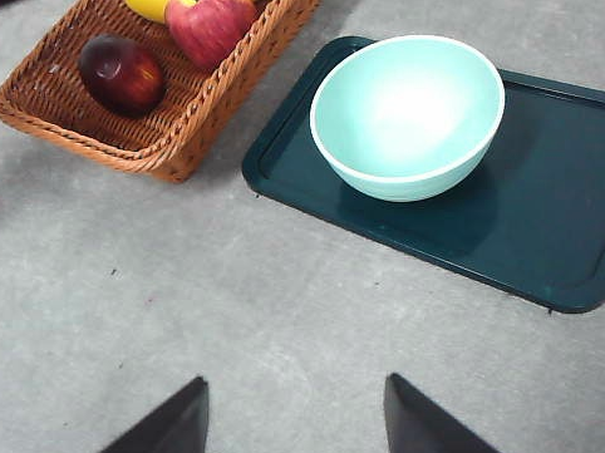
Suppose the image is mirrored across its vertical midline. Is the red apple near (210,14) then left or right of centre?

right

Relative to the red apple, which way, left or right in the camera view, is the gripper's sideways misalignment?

right

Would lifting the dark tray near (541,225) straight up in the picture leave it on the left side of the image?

no

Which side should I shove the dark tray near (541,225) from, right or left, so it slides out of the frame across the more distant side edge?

right

